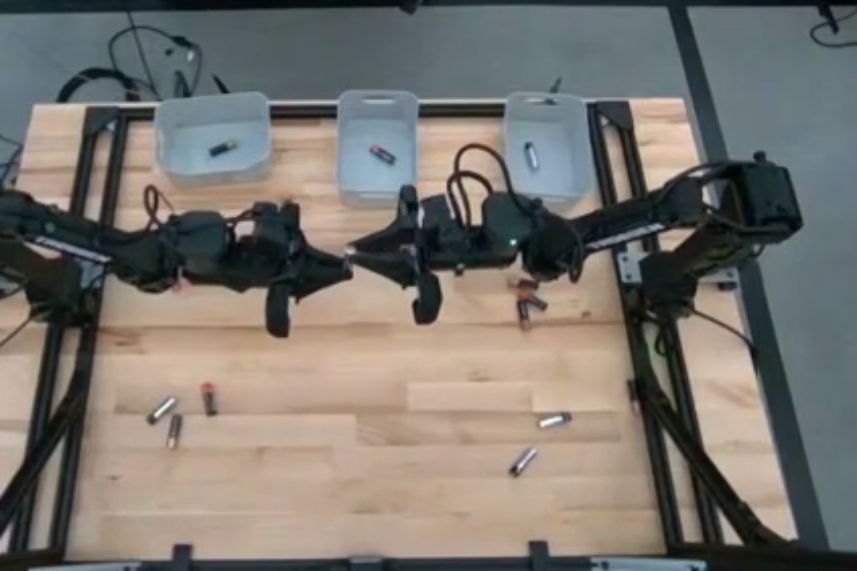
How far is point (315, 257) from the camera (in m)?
0.839
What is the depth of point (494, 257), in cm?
81.0
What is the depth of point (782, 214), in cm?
66.6
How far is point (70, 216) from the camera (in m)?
0.740
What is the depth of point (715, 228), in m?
0.695
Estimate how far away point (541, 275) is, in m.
0.806
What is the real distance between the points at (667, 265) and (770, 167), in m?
0.240
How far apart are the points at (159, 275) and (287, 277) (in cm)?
15.9
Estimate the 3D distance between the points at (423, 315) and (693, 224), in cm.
31.4
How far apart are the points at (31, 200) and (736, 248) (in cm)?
81.7
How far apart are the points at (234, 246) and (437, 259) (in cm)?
25.6
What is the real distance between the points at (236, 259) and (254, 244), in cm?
4.1
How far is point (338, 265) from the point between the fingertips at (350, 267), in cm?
1.7
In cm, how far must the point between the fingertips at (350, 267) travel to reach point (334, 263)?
2.2
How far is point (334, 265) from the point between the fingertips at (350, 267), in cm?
2.2
